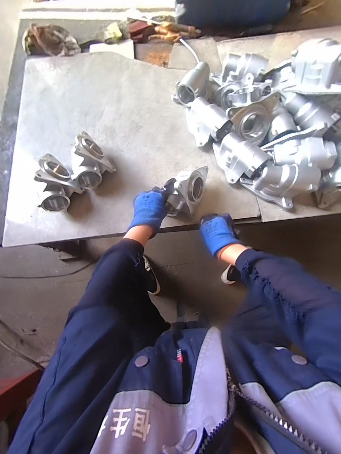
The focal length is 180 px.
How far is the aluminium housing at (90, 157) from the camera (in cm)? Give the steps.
Edge pixels: (79, 133), (113, 173)
True size: about 16.0 cm
Size in the image = sqrt((113 - 79)^2 + (173 - 133)^2) = 52 px
Distance from the camera = focal length * true size / size in the image = 180 * 16.0 / 52 = 55.4 cm
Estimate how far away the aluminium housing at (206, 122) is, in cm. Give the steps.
Edge pixels: (197, 97), (219, 141)
True size: about 16.2 cm
Size in the image = sqrt((219 - 197)^2 + (141 - 97)^2) = 49 px
Distance from the camera = focal length * true size / size in the image = 180 * 16.2 / 49 = 59.5 cm
